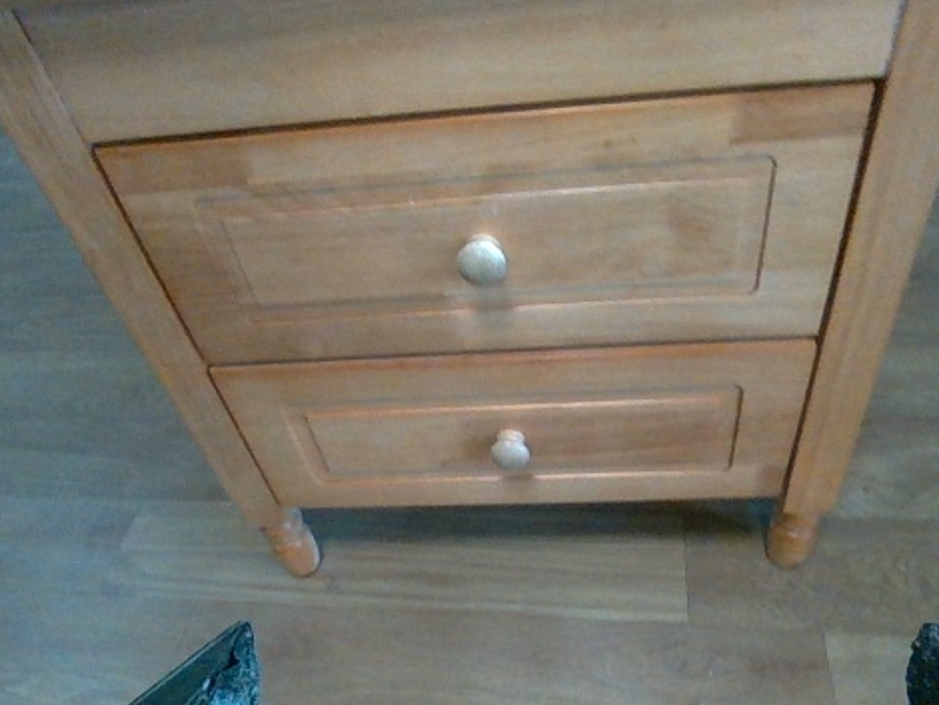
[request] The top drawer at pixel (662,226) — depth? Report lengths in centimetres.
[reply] 40.4 centimetres
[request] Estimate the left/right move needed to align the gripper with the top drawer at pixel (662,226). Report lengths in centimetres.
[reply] 7.2 centimetres right
